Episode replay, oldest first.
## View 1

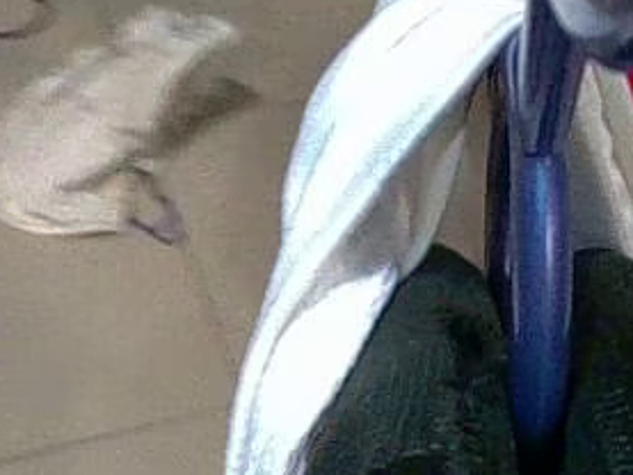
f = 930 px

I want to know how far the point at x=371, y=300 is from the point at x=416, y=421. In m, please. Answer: 0.018 meters
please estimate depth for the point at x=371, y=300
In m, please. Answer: 0.079 meters
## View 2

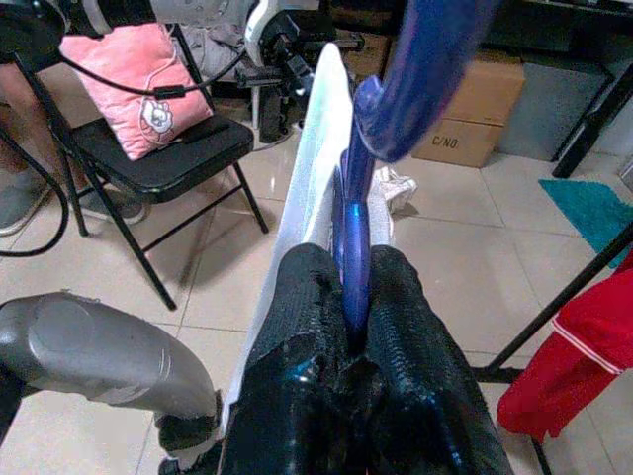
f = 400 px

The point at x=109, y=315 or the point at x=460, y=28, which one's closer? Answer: the point at x=460, y=28
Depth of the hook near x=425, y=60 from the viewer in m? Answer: 0.056 meters
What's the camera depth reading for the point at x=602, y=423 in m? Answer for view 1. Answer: 0.062 meters
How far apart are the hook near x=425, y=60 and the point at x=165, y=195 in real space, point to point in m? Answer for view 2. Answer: 0.946 meters
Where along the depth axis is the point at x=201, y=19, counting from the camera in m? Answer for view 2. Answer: 0.328 meters
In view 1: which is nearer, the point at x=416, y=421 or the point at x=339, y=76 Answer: the point at x=416, y=421
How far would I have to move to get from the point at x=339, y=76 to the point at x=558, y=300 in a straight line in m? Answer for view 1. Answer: 0.045 meters
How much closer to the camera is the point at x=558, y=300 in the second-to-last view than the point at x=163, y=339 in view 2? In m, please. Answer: 0.403 meters
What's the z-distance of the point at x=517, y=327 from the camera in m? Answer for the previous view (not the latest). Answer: 0.072 meters
